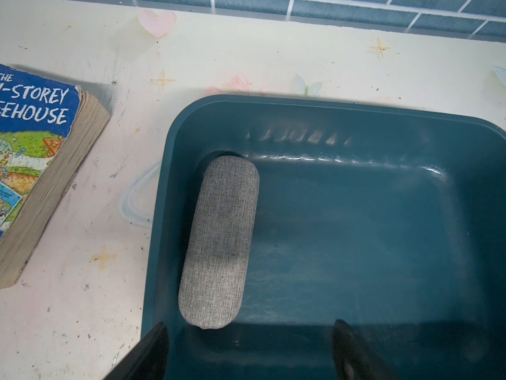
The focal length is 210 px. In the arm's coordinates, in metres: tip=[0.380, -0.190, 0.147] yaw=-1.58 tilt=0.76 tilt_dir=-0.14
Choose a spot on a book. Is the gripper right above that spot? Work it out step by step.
Book: at (30, 123)
Spot straight below the gripper: (237, 295)
Error right in the picture ~ -0.215 m
Error up in the picture ~ 0.157 m
Picture right, in the arm's axes = (cos(yaw), sin(yaw)) = (cos(-1.58), sin(-1.58)) = (-0.009, -1.000)
Picture up, in the arm's axes = (-sin(yaw), cos(yaw)) = (1.000, -0.009)
Move = error right * picture right + error up * picture up = -0.215 * (-0.009, -1.000) + 0.157 * (1.000, -0.009) = (0.159, 0.214) m
Target = tip + move = (0.380, -0.190) + (0.159, 0.214) = (0.539, 0.024) m
Length of the move = sqrt(0.159**2 + 0.214**2) = 0.267 m
Lined up (within 0.02 m)? 0.267 >= 0.02, so no
